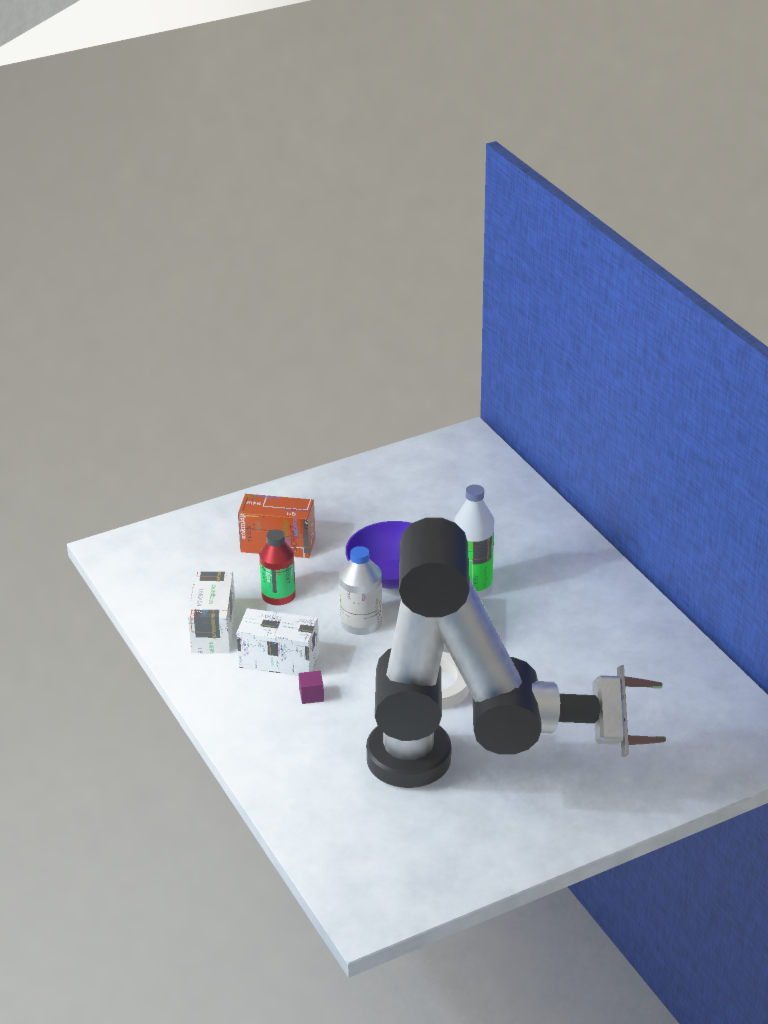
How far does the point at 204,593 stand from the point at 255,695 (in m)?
0.20

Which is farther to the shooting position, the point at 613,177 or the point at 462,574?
the point at 613,177

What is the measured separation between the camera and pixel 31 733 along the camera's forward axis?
174.65 inches

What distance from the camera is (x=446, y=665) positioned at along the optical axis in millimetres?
3158

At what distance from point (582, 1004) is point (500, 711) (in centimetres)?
119.6

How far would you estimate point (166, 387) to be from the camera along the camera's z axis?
5581 millimetres

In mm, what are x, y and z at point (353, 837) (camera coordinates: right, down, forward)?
(-44, 470, 2877)

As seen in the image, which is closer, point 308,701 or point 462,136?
point 308,701

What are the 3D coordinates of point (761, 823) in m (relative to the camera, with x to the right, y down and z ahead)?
(0.619, 0.511, 3.269)

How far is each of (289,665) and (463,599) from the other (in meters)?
0.49

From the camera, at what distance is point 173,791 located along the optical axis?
4283 millimetres

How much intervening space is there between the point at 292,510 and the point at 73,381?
237.3 cm

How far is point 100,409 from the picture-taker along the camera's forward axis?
5494 mm

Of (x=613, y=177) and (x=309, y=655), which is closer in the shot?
(x=309, y=655)

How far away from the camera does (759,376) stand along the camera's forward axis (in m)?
2.90

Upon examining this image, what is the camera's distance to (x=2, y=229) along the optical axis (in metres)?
6.34

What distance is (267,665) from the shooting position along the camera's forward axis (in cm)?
316.5
